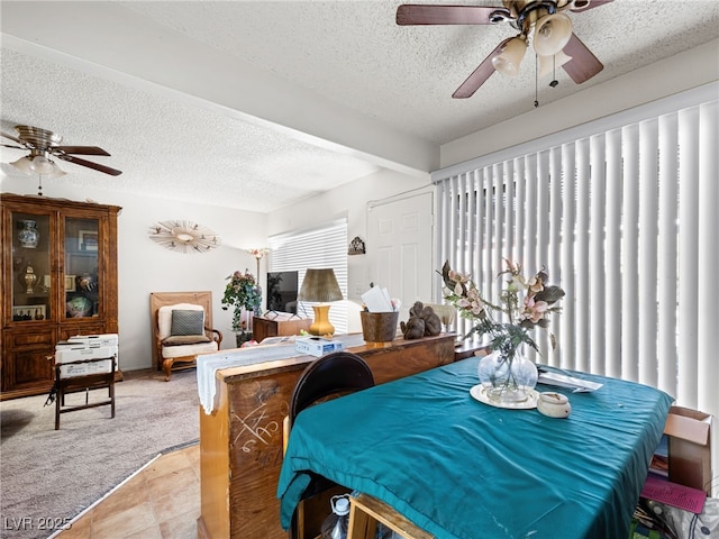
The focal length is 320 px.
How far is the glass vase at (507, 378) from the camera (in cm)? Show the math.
Endpoints: (478, 378), (538, 378)
Real size ~ 23.4 cm
Apparent size = 538 - 478 = 60 px
Depth = focal length * real size / apparent size = 320 * 23.4 / 60 = 124.8 cm
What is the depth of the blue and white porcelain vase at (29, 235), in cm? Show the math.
Endpoints: (28, 219), (28, 248)
Real size ~ 34.0 cm
Apparent size = 248 - 219 = 29 px
Depth = focal length * real size / apparent size = 320 * 34.0 / 29 = 375.2 cm
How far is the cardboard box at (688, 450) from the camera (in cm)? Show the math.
Endpoints: (687, 408), (688, 486)
Real size ~ 32.2 cm
Apparent size = sqrt((688 - 687)**2 + (486 - 408)**2) = 78 px
Depth = focal length * real size / apparent size = 320 * 32.2 / 78 = 132.1 cm
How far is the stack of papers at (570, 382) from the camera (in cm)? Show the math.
Endpoints: (538, 373), (600, 389)
Real size ~ 28.6 cm
Apparent size = sqrt((600 - 538)**2 + (389 - 373)**2) = 64 px
Depth = focal length * real size / apparent size = 320 * 28.6 / 64 = 143.0 cm
